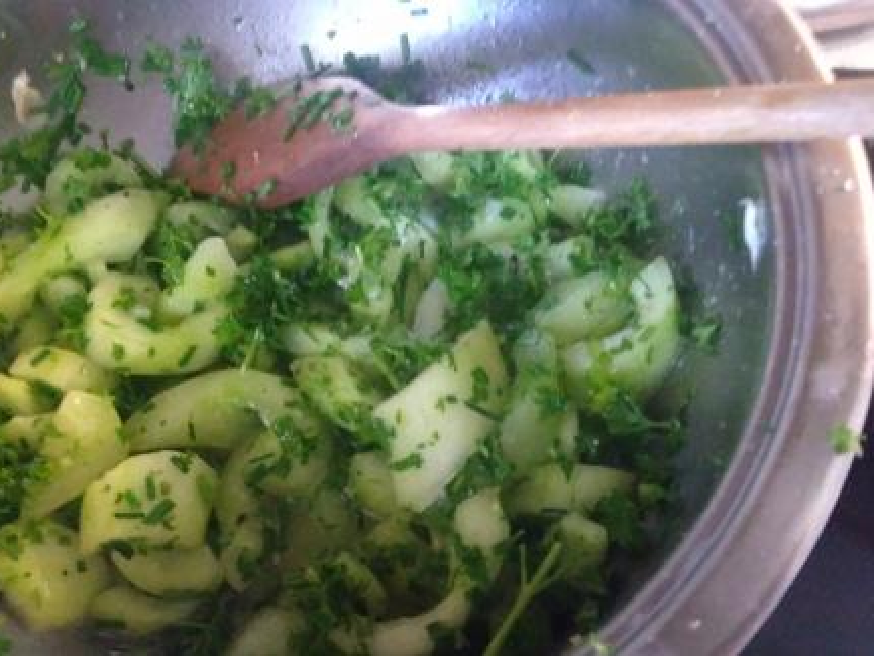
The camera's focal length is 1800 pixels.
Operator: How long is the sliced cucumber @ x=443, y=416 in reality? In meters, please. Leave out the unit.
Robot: 0.047
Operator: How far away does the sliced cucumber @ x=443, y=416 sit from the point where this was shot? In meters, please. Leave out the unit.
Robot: 0.427
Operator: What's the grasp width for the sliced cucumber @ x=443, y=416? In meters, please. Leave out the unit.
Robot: 0.023
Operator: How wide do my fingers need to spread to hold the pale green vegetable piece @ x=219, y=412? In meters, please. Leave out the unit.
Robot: 0.020
